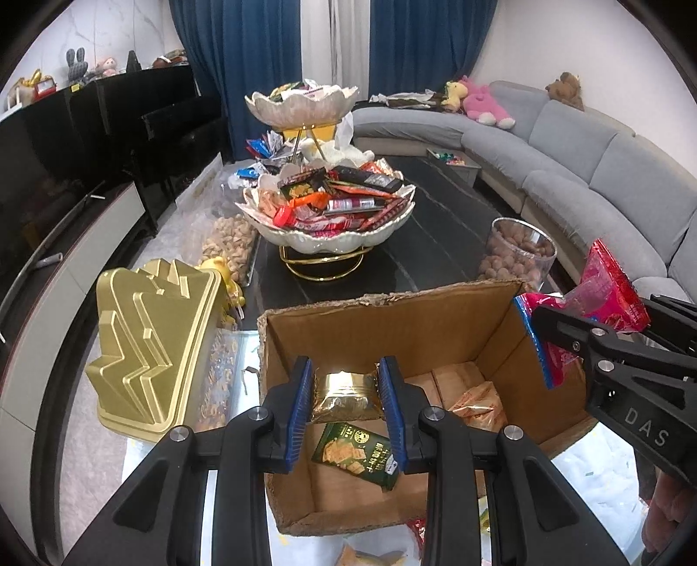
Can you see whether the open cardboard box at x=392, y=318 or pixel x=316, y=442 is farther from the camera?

Pixel x=316, y=442 is the farther one.

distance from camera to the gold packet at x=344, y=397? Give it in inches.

Estimated at 4.1 inches.

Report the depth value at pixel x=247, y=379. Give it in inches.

Maybe 12.0 inches.

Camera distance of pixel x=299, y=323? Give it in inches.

7.6 inches or so.

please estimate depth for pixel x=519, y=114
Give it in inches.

The depth is 55.4 inches.

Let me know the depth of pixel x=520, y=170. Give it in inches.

Pixel x=520, y=170 sits about 38.3 inches away.

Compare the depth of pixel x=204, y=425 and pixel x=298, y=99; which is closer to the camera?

Pixel x=204, y=425 sits closer.

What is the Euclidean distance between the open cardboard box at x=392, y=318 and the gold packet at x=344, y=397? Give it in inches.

Looks like 4.5 inches.

